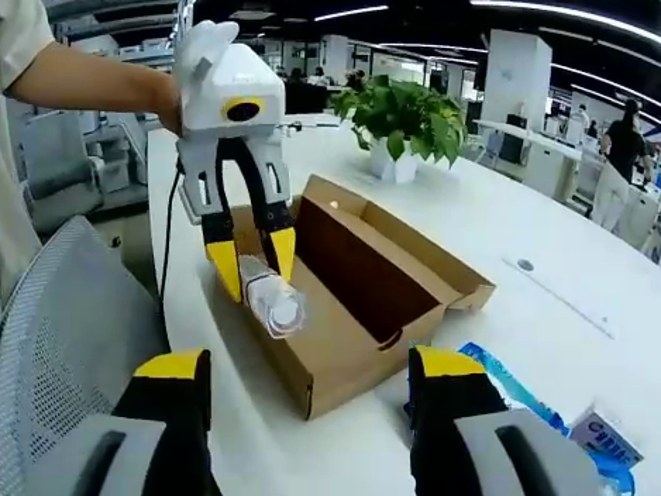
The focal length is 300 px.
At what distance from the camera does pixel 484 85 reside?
15.036 ft

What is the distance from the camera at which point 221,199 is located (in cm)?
21.1

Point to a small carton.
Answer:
[602,441]

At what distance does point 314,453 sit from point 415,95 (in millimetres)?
735

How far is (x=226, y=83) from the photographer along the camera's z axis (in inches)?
6.08

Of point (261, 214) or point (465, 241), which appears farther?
point (465, 241)

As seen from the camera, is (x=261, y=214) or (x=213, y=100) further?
(x=261, y=214)

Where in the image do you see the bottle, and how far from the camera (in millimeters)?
[275,298], 179 millimeters

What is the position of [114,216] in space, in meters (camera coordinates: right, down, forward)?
(-1.725, -0.220, 1.920)

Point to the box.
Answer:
[371,290]

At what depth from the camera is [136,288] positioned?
0.320 metres

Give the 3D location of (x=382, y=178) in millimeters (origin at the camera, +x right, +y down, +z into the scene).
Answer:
(151, -197, 823)

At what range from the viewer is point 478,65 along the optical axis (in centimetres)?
453.3

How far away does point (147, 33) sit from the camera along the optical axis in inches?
99.94

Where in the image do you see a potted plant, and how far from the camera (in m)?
(399,117), 0.675 m

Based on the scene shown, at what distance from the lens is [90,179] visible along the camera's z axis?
56.31 inches

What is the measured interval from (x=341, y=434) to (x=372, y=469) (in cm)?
4.8

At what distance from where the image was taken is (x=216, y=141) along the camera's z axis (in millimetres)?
208

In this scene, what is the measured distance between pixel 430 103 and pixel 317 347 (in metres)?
0.649

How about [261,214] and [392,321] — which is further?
[392,321]

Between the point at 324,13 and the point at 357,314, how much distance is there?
20.901 ft
